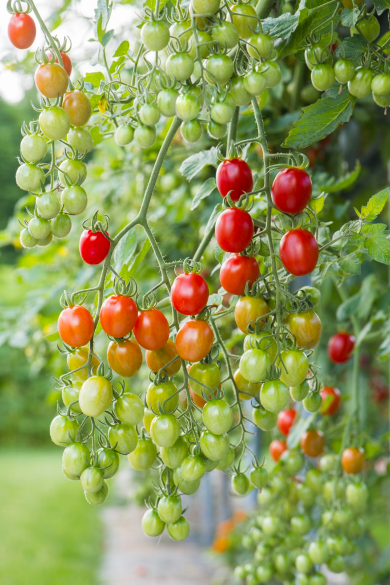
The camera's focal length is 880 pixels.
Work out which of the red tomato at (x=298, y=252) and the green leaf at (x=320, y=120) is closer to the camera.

red tomato

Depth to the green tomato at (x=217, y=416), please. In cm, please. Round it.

57

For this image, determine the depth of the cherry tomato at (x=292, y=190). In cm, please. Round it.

58

